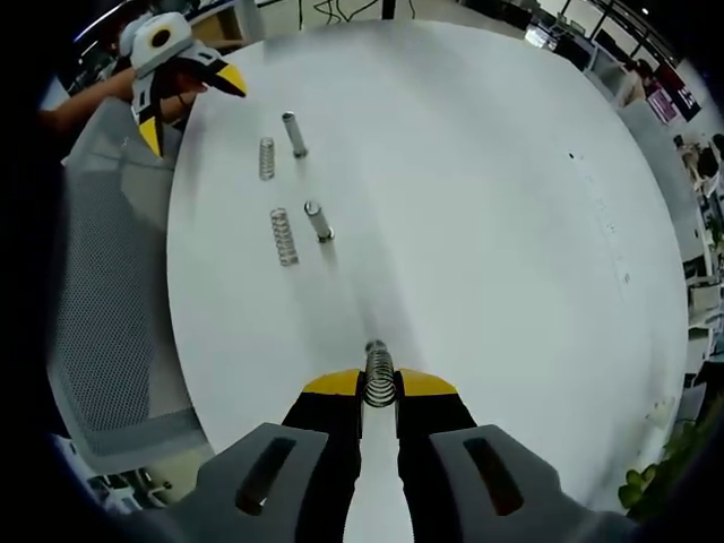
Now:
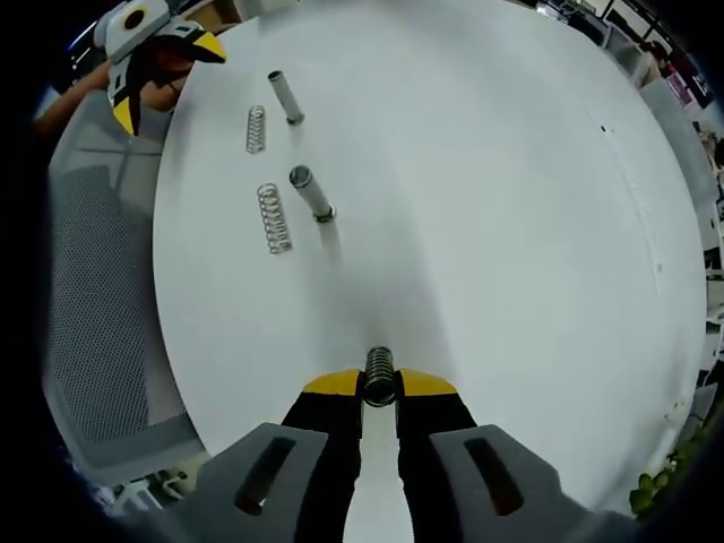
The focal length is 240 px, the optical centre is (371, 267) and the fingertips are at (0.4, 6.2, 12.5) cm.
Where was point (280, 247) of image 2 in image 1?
[289, 261]
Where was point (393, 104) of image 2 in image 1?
[383, 143]
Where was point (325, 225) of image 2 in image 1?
[325, 245]
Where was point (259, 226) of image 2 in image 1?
[270, 243]
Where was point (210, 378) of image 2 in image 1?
[219, 373]
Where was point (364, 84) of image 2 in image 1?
[360, 123]
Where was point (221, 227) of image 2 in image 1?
[236, 242]
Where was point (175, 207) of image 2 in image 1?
[190, 223]
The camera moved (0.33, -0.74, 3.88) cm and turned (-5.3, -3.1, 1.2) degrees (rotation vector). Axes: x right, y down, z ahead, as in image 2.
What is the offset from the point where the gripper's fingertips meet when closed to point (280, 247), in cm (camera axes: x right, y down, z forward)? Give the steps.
In image 1: (289, 261)
Lens distortion: small
Without the rotation = (289, 261) rotated by (5.3, 3.1, -1.2) degrees = (302, 241)
Parallax in x = 302 - 280 = 22 px
Pixels from centre = 302 - 371 = -69 px
Depth = (focal length * move right - pixels from centre * move ahead) / parallax = (240 * 0.33 - (-69) * 3.88) / 22 = (79.2 - (-267.72)) / 22 = 346.92 / 22 = 15.8 cm
Right of the camera ~ -6.3 cm
Down from the camera ~ -1.4 cm
Offset = (right, down, depth) - fingertips = (-6.3, -1.4, 15.8) - (0.4, 6.2, 12.5) = (-6.7, -7.6, 3.3) cm
Between the fingers? no
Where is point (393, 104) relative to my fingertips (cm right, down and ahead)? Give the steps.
In image 1: (383, 143)
Lens distortion: too large to triangulate
Depth by eye ~ 17.3 cm
Right of the camera ~ 1.9 cm
Down from the camera ~ -14.1 cm
Offset = (right, down, depth) - fingertips = (1.9, -14.1, 17.3) - (0.4, 6.2, 12.5) = (1.5, -20.3, 4.8) cm
Between the fingers? no
